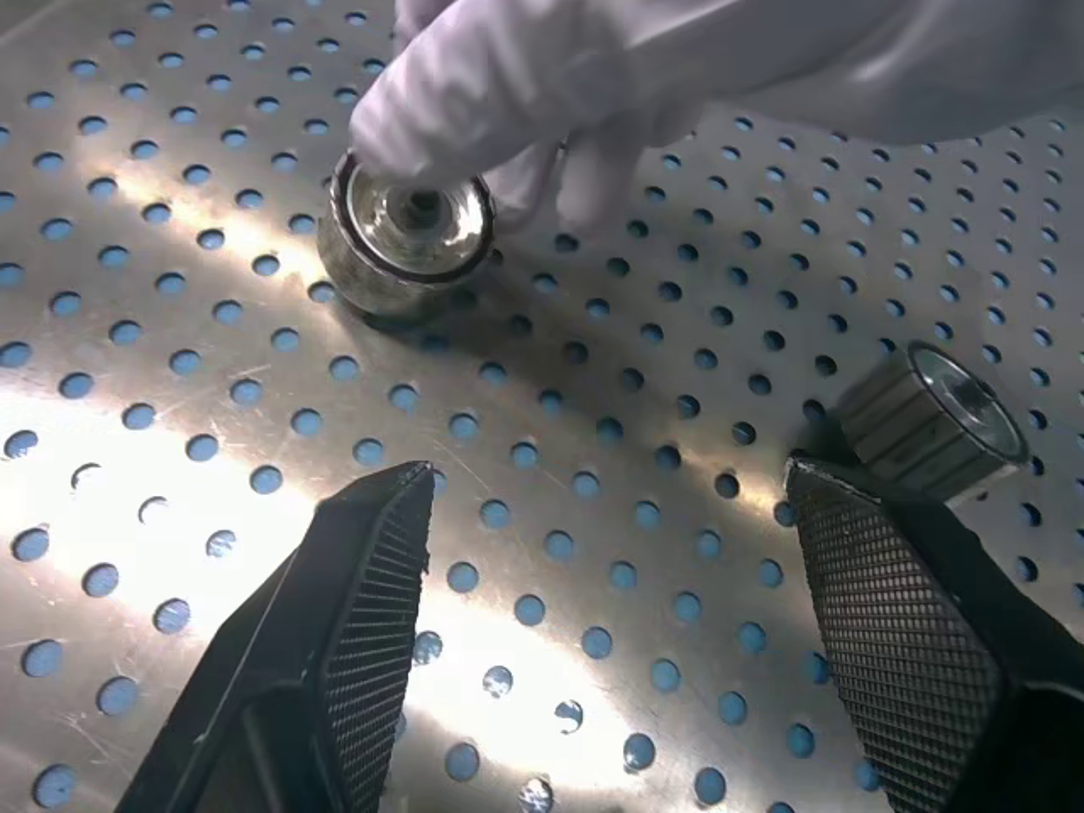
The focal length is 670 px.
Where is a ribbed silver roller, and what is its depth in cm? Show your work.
Pixel: (927, 424)
Edge pixels: (878, 365), (978, 489)
Size in pixels = sqrt((978 - 878)**2 + (489 - 365)**2) = 159 px
True size ~ 3.7 cm
Depth = focal length * true size / size in pixels = 670 * 3.7 / 159 = 15.6 cm
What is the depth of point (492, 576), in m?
0.15
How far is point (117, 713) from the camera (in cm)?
12.4
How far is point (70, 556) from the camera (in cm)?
13.4
